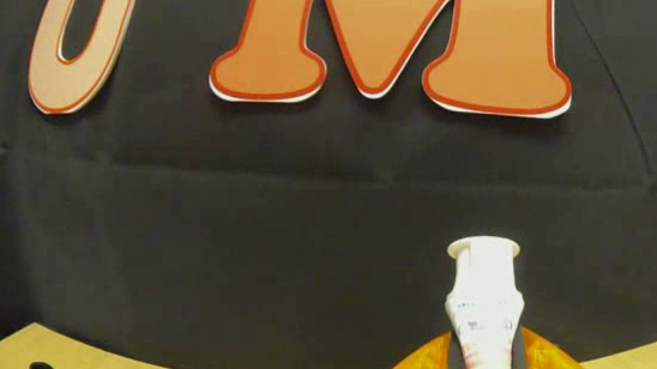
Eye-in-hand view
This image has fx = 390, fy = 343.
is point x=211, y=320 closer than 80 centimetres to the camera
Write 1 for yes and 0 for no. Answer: 1
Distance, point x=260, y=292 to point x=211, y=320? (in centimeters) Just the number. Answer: 8.1
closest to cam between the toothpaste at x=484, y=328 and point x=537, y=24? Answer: toothpaste at x=484, y=328
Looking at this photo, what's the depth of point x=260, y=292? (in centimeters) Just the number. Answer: 38.5
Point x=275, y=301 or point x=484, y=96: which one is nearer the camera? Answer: point x=484, y=96
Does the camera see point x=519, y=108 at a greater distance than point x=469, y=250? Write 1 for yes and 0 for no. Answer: 1
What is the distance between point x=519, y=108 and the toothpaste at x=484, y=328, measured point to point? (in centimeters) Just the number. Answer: 28.4
